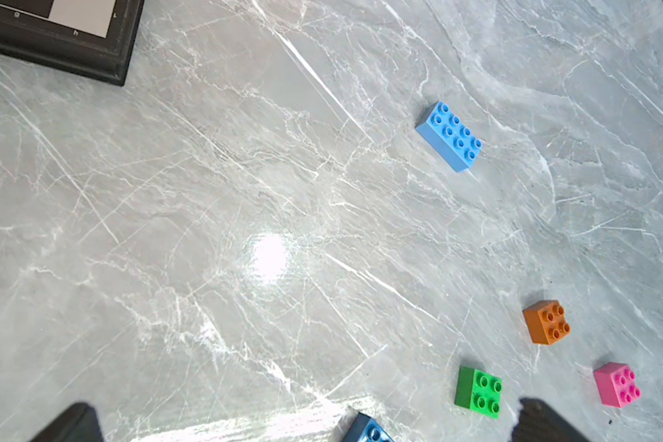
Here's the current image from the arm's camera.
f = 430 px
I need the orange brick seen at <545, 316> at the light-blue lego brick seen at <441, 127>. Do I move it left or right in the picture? Left
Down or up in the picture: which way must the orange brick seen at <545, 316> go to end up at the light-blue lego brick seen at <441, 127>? Up
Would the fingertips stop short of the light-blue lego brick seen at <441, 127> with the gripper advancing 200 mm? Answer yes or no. Yes
